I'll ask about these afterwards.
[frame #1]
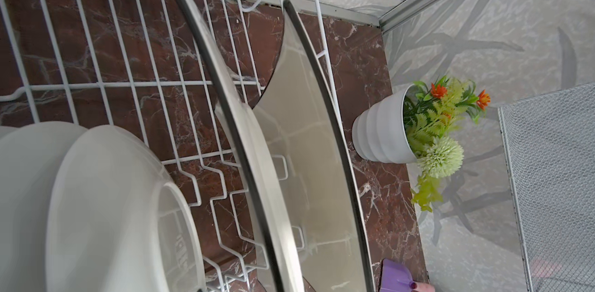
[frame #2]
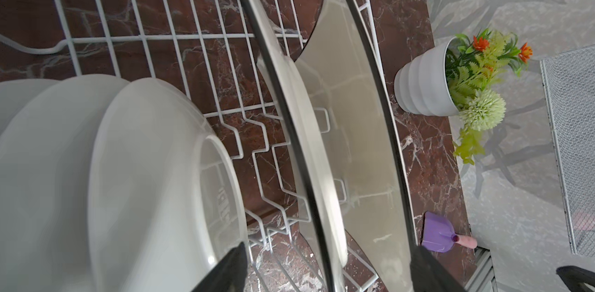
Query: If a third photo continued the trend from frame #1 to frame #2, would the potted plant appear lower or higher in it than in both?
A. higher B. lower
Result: A.
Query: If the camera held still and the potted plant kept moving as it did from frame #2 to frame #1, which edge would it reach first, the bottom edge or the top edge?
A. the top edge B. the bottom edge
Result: B.
